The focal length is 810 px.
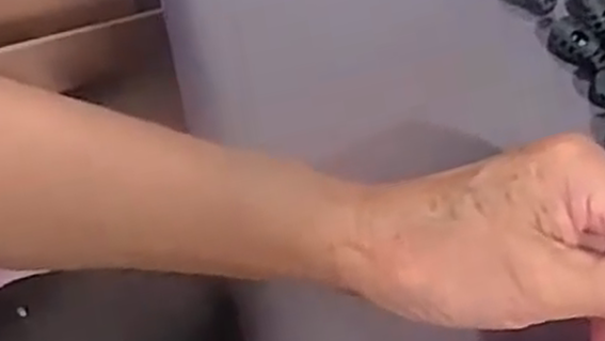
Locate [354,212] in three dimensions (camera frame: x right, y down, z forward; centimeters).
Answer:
(1.7, 1.4, 26.5)

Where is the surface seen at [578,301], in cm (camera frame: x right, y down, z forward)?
(8.7, 4.2, 24.9)

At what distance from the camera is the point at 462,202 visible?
25.4cm

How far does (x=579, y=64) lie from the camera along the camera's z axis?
34.1 centimetres

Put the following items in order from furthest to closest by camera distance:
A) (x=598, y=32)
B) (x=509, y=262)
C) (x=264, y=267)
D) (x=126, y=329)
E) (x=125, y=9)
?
(x=125, y=9) > (x=126, y=329) > (x=598, y=32) > (x=264, y=267) > (x=509, y=262)

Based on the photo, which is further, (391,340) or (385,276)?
(391,340)

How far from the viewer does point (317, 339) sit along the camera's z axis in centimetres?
30.5

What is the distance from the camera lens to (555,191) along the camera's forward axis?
249 millimetres

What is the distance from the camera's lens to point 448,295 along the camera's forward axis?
0.253 metres

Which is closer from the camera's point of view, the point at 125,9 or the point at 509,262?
the point at 509,262

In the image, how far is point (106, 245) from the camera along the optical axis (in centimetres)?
29.3

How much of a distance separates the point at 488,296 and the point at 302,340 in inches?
3.27

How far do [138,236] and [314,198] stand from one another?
64 millimetres

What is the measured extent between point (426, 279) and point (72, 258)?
0.133 m

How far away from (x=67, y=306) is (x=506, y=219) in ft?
1.117

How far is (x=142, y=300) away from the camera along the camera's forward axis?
20.38 inches

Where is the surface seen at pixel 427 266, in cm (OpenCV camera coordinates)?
(3.9, 3.0, 25.1)

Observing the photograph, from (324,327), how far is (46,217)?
107mm

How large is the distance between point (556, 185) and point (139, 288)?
1.091 ft

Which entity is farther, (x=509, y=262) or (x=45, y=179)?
(x=45, y=179)

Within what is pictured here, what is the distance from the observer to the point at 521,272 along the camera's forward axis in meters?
0.248

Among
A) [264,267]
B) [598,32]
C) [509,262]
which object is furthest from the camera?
[598,32]

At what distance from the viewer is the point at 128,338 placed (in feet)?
1.686
